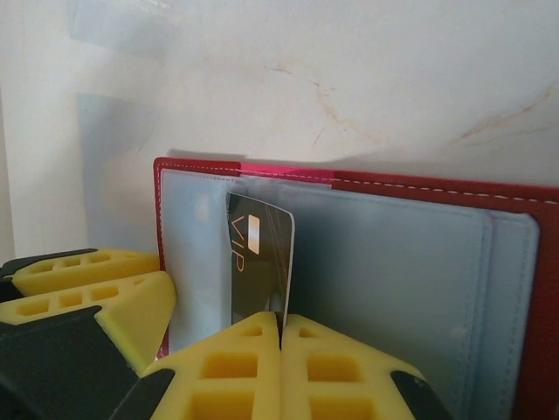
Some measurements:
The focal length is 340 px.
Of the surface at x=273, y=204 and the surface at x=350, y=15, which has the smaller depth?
The surface at x=350, y=15.
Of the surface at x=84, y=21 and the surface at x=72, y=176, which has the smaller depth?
The surface at x=84, y=21.
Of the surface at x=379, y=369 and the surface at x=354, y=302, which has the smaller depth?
The surface at x=379, y=369.
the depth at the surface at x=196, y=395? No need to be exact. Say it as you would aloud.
Six centimetres.
